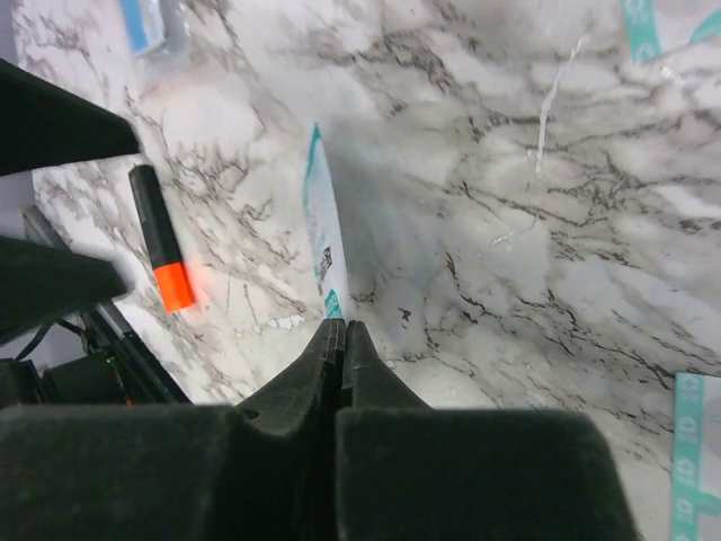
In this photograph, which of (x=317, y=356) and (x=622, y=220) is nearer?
(x=317, y=356)

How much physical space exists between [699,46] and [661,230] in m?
0.047

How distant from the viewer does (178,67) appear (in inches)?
10.31

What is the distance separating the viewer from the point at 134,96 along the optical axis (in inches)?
12.07

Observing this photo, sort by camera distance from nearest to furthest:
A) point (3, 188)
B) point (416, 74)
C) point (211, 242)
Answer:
point (416, 74) < point (211, 242) < point (3, 188)

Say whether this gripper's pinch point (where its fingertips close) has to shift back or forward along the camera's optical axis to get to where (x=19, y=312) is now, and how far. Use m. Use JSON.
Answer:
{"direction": "back", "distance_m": 0.033}

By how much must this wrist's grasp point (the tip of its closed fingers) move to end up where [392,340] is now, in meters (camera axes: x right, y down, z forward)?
(0.019, 0.011, 0.053)

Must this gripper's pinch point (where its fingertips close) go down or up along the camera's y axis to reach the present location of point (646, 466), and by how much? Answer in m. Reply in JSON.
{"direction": "down", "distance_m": 0.043}

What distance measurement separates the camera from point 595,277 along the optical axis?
0.139 meters

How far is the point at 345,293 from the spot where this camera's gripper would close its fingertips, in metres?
0.013

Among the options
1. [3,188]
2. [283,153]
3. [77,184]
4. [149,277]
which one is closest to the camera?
[283,153]

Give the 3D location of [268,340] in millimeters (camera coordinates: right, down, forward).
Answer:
(-58, 41, 270)

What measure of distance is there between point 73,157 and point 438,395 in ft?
0.576

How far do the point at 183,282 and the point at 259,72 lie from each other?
0.535 feet

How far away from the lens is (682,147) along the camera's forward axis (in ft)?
0.381

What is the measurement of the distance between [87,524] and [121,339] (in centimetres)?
48.2

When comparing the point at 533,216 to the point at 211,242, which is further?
the point at 211,242

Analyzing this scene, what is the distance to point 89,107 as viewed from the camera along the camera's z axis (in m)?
0.158

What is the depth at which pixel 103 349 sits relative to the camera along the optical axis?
44.9 cm

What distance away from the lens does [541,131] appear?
138 mm

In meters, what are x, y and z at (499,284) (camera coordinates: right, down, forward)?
(0.049, 0.004, 0.160)

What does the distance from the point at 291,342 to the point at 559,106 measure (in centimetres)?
18.2

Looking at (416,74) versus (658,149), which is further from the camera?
(416,74)

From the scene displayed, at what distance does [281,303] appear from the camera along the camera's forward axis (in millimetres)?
251

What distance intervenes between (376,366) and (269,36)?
0.176 metres

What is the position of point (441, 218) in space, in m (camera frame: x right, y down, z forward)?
(0.030, -0.021, 0.170)

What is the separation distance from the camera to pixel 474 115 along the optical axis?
0.151 meters
